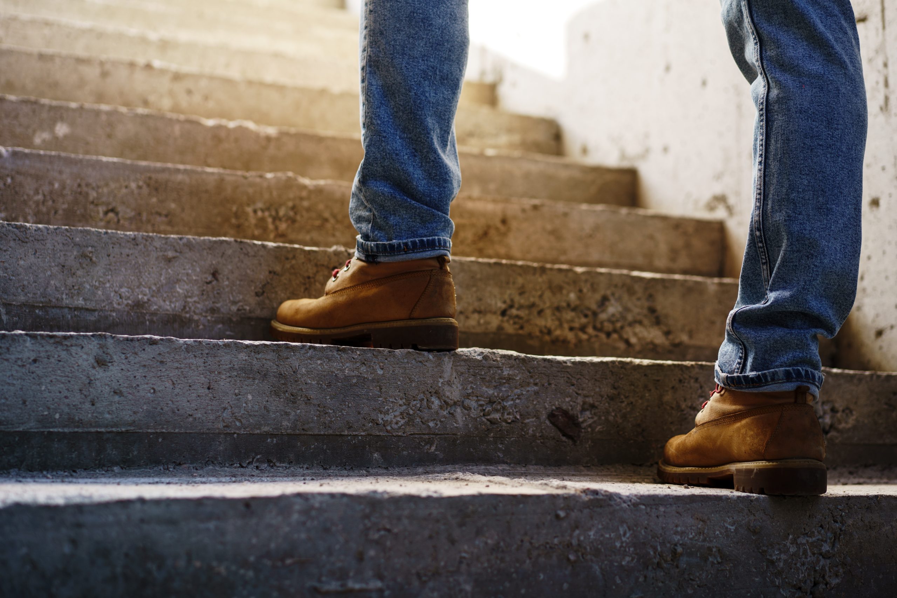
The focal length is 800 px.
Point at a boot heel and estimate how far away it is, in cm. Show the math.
Pixel: (781, 478)
Endpoints: (732, 477), (827, 479)
Size in pixels = sqrt((827 - 732)^2 + (479 - 477)^2) = 95 px
True size: about 12.7 cm
Depth = focal length * true size / size in pixels = 800 * 12.7 / 95 = 106.9 cm
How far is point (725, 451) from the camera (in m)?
1.125
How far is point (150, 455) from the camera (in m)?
1.092
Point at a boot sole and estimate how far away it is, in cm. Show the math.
Pixel: (378, 334)
Endpoints: (271, 334), (456, 335)
Size in pixels = sqrt((456 - 271)^2 + (335 - 334)^2) = 185 px
True size: about 28.0 cm
Depth = focal length * true size / size in pixels = 800 * 28.0 / 185 = 121.1 cm
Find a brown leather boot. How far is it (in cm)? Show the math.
Pixel: (377, 308)
Endpoints: (271, 322), (454, 299)
Size in pixels = sqrt((454 - 271)^2 + (322 - 299)^2) = 184 px
True size: about 27.8 cm
Depth = focal length * true size / size in pixels = 800 * 27.8 / 184 = 120.9 cm
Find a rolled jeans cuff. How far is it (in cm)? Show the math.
Pixel: (771, 380)
Endpoints: (716, 379), (823, 379)
Size in pixels = 823 - 716 = 107 px
True size: about 14.3 cm
Depth = focal length * true size / size in pixels = 800 * 14.3 / 107 = 106.9 cm
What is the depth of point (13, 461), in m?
1.045
